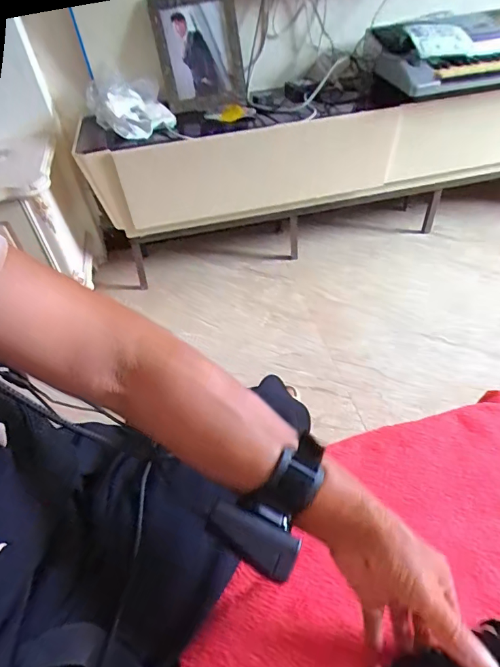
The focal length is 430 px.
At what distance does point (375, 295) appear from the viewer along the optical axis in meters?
1.518

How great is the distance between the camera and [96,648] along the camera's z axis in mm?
310

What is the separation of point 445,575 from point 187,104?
1353 mm

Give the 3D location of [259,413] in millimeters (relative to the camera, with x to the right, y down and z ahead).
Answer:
(7, 61, 322)

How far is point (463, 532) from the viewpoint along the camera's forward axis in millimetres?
453

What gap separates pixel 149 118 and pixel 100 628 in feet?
4.138

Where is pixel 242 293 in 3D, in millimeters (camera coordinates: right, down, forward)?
(-26, -145, 1550)

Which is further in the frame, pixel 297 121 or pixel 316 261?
pixel 316 261

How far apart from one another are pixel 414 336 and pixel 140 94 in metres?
1.108

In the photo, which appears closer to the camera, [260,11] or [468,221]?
[260,11]

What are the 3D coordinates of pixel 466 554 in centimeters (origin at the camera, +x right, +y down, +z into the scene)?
(22.5, 23.0, 43.9)

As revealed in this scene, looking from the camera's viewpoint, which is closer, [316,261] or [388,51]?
[388,51]

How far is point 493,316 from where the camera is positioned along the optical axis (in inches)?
55.85

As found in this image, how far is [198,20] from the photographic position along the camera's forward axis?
117.5cm

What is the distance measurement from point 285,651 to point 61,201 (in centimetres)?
155.1

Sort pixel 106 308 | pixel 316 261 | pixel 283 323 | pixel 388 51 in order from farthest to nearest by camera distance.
1. pixel 316 261
2. pixel 283 323
3. pixel 388 51
4. pixel 106 308

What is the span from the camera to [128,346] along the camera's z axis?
0.288m

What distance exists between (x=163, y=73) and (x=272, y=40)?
1.075ft

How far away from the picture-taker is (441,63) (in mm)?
1143

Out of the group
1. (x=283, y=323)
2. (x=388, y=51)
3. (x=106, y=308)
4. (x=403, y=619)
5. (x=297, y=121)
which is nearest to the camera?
(x=106, y=308)

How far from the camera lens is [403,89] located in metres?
1.212

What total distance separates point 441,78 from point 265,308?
817mm

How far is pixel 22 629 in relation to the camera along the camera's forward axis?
0.285 metres
